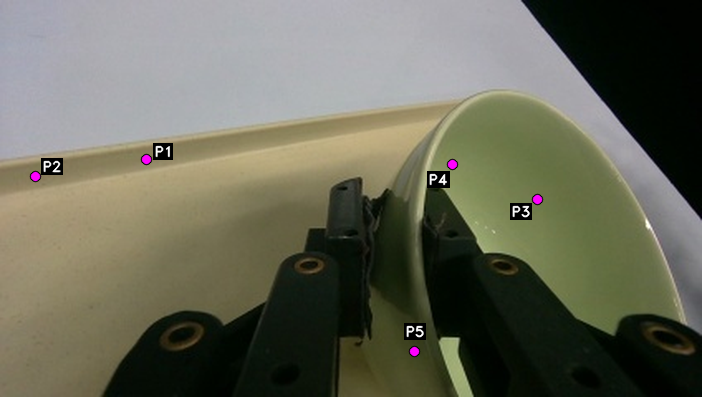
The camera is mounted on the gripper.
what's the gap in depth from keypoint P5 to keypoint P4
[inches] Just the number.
3.8
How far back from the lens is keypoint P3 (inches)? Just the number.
7.2
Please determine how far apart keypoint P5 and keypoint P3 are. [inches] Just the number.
5.3
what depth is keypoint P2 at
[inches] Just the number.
5.2
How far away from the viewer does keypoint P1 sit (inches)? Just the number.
6.1
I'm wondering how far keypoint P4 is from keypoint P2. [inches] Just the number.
6.8
